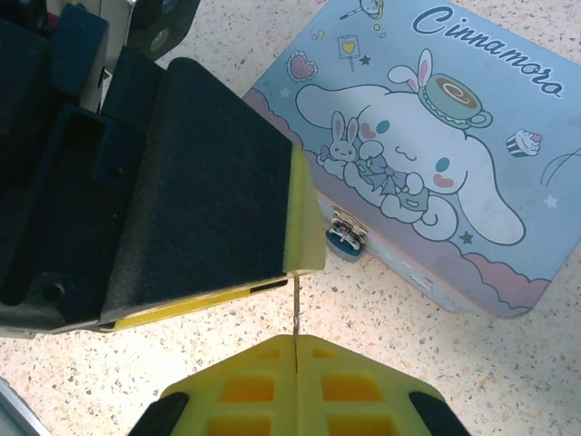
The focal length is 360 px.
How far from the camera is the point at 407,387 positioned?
6.5cm

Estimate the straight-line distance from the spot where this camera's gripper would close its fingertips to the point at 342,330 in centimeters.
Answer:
14.4

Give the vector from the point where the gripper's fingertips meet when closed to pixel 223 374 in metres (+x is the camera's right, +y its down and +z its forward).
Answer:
(-0.015, -0.004, -0.022)

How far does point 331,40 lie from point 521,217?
5.26 inches

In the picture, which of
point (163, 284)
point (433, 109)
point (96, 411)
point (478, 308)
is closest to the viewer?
point (163, 284)

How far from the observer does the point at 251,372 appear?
0.07m

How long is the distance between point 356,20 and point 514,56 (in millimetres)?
84

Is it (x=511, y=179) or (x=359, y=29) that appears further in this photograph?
(x=359, y=29)

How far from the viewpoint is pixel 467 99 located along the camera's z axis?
0.582 feet

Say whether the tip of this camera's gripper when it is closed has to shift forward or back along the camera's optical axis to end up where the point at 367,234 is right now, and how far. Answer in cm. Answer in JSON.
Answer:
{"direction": "forward", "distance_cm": 9.0}

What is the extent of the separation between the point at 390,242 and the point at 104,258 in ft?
0.42

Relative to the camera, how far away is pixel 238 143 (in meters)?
0.08

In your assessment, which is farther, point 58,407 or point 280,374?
point 58,407

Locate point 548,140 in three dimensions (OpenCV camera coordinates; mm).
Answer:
(122, -39, 167)

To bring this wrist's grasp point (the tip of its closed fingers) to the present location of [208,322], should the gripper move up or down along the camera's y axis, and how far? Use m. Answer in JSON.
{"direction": "down", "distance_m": 0.034}

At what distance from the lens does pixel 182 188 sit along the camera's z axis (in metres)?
0.07

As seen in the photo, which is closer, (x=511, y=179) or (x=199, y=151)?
(x=199, y=151)

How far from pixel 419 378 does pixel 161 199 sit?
0.21 meters

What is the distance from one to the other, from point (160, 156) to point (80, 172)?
16 mm

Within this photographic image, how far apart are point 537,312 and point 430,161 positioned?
12.9cm

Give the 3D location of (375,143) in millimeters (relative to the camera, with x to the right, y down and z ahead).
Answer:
(42, -39, 178)

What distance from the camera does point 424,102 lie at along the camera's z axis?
0.18 meters

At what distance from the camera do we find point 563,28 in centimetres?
26.2

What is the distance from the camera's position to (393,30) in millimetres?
192

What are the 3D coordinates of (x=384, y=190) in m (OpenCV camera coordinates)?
(0.045, -0.015, 0.172)

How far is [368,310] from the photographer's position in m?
0.23

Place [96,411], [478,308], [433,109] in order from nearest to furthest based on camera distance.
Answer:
[478,308], [433,109], [96,411]
